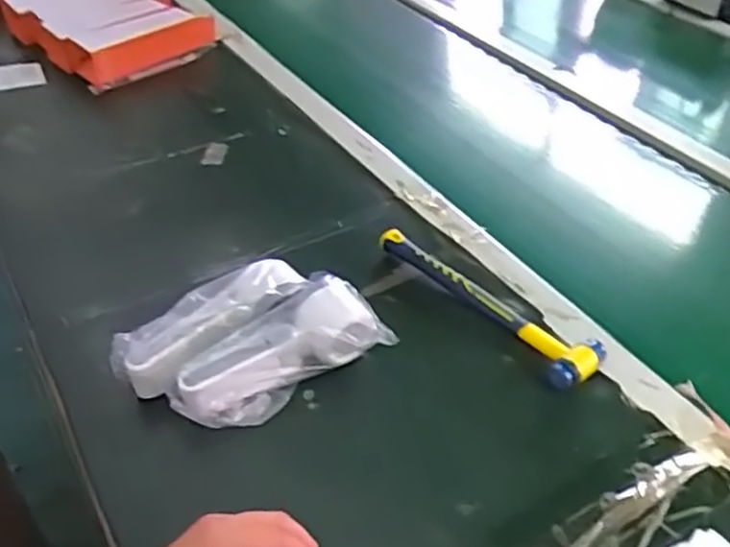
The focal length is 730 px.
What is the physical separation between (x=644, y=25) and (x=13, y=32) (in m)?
1.046

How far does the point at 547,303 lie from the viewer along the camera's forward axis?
696mm

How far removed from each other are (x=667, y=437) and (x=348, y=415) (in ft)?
0.834

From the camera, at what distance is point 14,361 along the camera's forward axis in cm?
172.7

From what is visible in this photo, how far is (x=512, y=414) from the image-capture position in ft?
1.944

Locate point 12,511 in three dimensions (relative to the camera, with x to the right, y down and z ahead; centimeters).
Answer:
(-52.5, 35.5, 108.5)

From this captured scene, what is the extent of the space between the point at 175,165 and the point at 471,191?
1.989ft

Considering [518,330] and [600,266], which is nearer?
[518,330]

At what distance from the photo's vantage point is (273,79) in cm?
103.8

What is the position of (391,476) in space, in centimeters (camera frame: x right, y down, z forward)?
(2.0, 15.6, 56.0)

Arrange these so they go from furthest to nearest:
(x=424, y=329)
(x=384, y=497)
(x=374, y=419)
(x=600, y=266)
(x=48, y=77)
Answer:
(x=600, y=266)
(x=48, y=77)
(x=424, y=329)
(x=374, y=419)
(x=384, y=497)

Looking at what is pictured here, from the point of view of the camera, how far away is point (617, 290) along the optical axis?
1282 mm

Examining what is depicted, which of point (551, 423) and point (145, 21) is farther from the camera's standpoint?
point (145, 21)

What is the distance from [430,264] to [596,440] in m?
0.230

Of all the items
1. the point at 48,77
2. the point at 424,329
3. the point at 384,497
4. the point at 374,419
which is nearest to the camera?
the point at 384,497

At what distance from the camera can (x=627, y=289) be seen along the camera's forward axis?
1.266 metres

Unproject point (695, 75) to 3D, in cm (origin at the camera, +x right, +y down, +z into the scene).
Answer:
(58.4, -35.0, 128.8)

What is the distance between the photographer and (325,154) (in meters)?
0.898

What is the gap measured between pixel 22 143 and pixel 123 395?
0.436 meters

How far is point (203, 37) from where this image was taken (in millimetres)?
1082

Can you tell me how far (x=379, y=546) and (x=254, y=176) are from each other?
0.503 metres

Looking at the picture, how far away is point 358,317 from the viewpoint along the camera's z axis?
1.996ft
